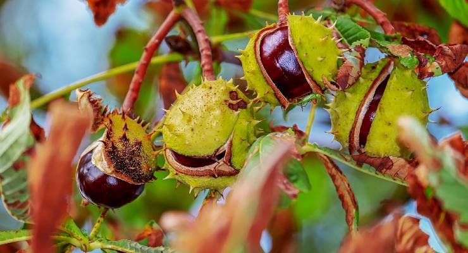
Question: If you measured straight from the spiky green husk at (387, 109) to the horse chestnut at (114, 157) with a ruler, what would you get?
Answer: Around 5.0 inches

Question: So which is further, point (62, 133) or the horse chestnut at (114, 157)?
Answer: The horse chestnut at (114, 157)

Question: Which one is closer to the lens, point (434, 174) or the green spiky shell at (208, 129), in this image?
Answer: Point (434, 174)

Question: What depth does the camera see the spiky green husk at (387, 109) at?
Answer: Around 14.8 inches

